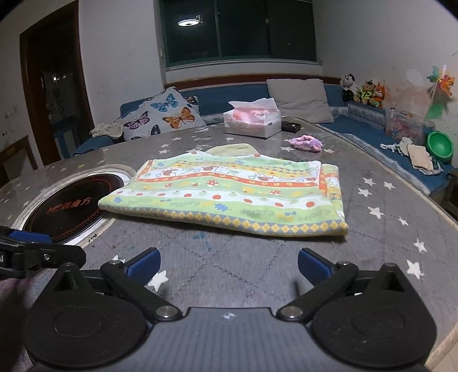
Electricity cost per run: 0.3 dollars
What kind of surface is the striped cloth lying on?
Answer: It is lying on a grey surface with a pattern of small white stars.
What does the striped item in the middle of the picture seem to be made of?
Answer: Soft fabric
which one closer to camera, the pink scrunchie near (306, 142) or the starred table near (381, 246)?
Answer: I'd say the starred table.
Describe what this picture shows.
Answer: A striped, folded cloth lies on a star-patterned surface in front of black gripper fingers, with a pink and white box, cushions and a window in the background.
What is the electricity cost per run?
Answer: The electricity cost per run is 0.3 dollars.
